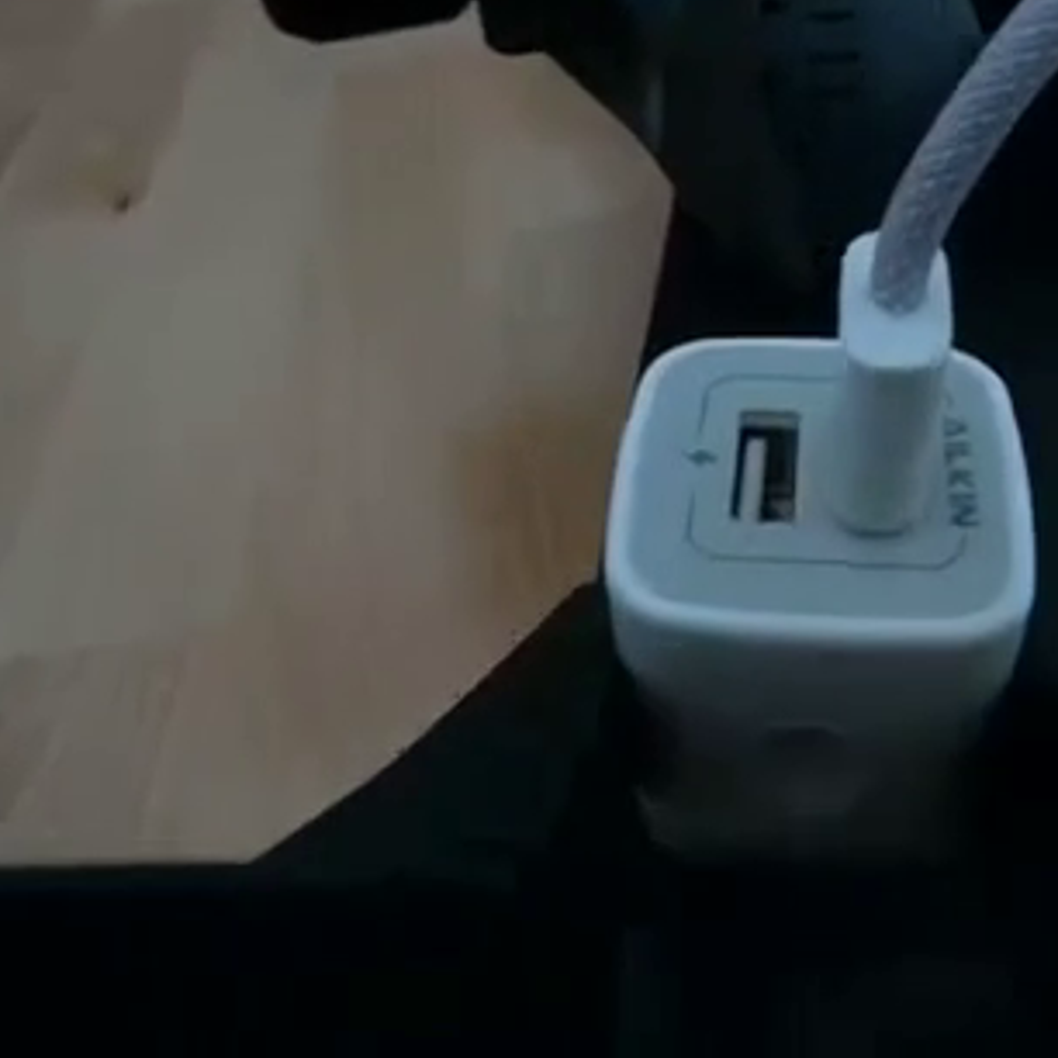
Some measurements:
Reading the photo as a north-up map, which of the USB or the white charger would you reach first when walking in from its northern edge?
the USB
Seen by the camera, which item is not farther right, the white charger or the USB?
the white charger
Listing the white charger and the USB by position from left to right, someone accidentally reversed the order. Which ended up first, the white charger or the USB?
the USB
